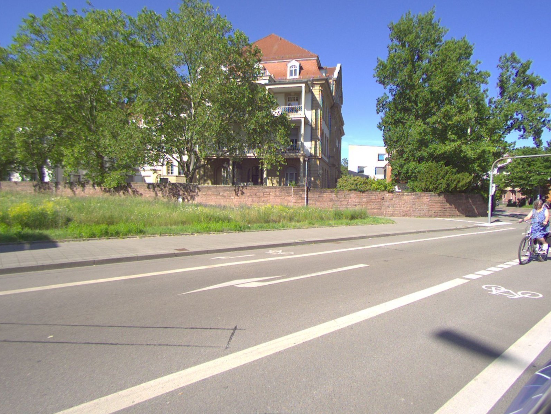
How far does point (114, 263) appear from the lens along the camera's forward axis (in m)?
8.07

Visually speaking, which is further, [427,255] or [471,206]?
[471,206]

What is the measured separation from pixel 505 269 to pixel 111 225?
40.2ft

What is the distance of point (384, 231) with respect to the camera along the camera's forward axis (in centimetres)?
1648

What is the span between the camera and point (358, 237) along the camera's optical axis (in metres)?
14.7

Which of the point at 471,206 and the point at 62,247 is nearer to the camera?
the point at 62,247

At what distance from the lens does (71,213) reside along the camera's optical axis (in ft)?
42.4

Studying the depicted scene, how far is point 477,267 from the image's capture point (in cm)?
824

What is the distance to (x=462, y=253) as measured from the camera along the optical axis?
34.5 feet

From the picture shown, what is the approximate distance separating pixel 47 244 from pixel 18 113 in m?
30.3

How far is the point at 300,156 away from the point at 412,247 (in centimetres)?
2880

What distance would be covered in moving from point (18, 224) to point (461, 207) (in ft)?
116

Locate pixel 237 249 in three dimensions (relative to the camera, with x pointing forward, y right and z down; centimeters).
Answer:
(1059, -117, 126)

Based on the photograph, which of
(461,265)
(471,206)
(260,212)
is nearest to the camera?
(461,265)

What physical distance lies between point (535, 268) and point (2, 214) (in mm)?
15037

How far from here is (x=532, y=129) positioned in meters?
29.9

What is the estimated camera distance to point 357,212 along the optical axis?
2226cm

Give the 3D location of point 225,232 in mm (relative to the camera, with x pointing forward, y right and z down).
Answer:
(13571, -1977, 981)

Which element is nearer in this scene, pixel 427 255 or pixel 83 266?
pixel 83 266

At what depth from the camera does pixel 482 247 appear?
39.5 ft

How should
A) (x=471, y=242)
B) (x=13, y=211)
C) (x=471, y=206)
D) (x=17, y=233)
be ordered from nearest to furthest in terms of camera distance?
(x=17, y=233)
(x=13, y=211)
(x=471, y=242)
(x=471, y=206)

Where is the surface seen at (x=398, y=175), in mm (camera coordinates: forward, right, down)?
(63531, 22890, -5586)

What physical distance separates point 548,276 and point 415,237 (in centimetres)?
775
